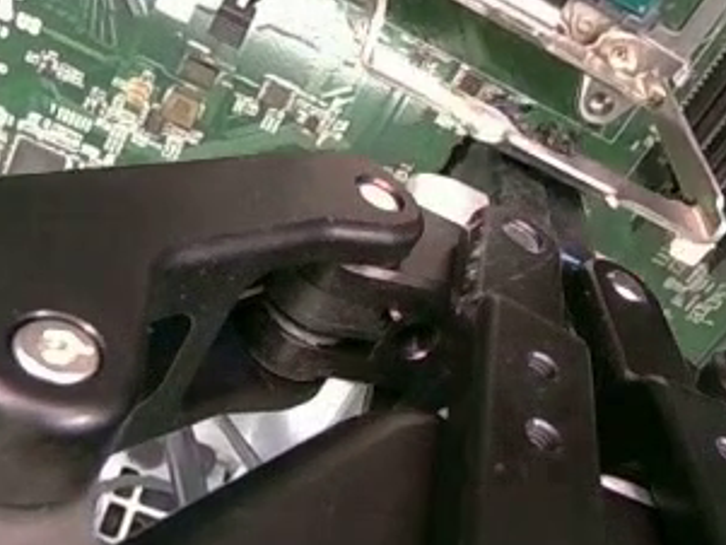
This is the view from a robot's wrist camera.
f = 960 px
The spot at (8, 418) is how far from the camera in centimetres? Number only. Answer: 6.6
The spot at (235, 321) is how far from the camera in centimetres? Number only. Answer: 11.0
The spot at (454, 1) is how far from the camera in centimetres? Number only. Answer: 18.8
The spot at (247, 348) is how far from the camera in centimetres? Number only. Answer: 11.0
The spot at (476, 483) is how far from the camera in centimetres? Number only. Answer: 7.4
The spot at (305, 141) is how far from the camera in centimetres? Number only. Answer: 20.9
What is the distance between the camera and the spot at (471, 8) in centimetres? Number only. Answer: 18.9
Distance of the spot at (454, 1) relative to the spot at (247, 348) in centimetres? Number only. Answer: 10.5
